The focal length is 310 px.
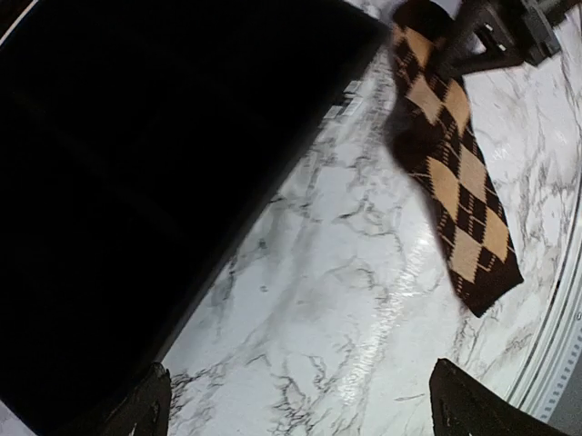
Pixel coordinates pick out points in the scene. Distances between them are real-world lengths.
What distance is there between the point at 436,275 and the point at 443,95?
0.154 m

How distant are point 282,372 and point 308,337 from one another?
35 mm

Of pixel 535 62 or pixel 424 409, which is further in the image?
pixel 424 409

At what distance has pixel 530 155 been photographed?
0.252 meters

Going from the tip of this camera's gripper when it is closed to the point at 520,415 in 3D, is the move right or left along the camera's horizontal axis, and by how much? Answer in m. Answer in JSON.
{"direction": "right", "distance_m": 0.054}

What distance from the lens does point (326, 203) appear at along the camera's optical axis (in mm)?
226

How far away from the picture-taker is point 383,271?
22.8 cm

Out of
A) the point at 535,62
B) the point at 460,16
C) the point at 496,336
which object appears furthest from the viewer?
the point at 496,336

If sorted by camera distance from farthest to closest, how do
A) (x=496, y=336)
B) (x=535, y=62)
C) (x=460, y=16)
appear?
(x=496, y=336)
(x=460, y=16)
(x=535, y=62)

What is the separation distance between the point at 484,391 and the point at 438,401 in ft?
0.073

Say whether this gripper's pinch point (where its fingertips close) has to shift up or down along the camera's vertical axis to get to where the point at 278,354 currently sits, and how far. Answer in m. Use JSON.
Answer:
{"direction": "down", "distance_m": 0.045}

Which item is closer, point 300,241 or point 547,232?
point 300,241

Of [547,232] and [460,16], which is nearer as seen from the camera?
[460,16]

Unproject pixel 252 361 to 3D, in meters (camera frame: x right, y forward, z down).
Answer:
(-0.033, 0.214, 0.103)

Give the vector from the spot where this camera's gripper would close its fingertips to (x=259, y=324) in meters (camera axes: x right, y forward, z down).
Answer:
(-0.028, 0.123, 0.020)

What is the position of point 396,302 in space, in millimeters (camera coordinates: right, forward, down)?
(78, 228, 62)

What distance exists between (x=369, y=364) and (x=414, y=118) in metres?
0.203

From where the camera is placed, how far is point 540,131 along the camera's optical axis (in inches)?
10.10

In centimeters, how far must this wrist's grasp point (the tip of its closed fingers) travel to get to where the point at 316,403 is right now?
15.4

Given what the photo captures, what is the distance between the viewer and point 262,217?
0.220 metres

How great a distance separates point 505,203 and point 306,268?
0.198m

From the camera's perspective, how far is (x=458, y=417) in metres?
0.073

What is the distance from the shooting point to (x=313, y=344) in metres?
0.219

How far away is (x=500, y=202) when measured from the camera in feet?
0.790

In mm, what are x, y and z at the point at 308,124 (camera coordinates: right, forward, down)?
(6, 148, -50)

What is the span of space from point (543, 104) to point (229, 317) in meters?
0.400

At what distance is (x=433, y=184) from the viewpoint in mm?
227
